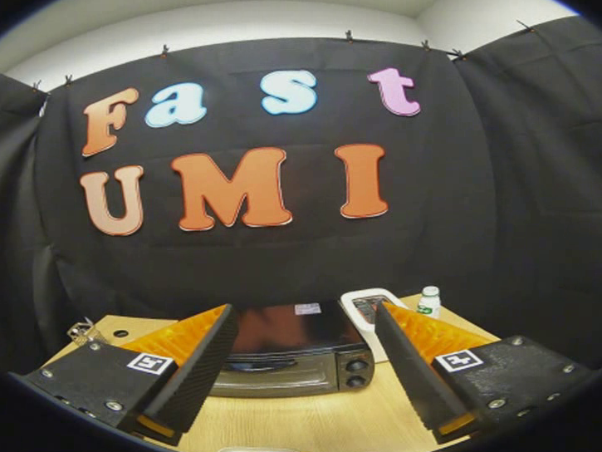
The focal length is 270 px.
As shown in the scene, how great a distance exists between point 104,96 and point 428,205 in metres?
1.384

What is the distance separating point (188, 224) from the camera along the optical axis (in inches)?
34.03

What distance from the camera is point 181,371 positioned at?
7.8cm

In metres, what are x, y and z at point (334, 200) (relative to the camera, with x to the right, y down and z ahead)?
(0.109, -0.095, 0.884)

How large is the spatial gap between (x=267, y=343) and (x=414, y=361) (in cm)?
42.9

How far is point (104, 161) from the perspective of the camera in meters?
0.805

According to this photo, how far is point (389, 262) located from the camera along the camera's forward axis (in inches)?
36.46

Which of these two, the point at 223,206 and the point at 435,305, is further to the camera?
the point at 223,206

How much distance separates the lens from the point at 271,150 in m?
0.848

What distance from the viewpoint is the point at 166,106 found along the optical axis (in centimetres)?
79.4

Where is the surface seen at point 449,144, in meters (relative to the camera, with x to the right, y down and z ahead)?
(0.566, -0.349, 0.881)

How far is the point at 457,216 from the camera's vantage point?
910 mm

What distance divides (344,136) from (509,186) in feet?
2.270

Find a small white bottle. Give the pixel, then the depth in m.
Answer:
(429, 302), 0.590 m

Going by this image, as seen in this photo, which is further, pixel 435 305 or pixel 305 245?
pixel 305 245

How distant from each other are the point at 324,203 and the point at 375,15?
1.129 m

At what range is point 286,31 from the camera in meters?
0.874

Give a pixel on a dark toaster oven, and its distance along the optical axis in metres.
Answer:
(300, 357), 0.404 metres

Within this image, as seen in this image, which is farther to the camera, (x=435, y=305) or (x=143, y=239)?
(x=143, y=239)
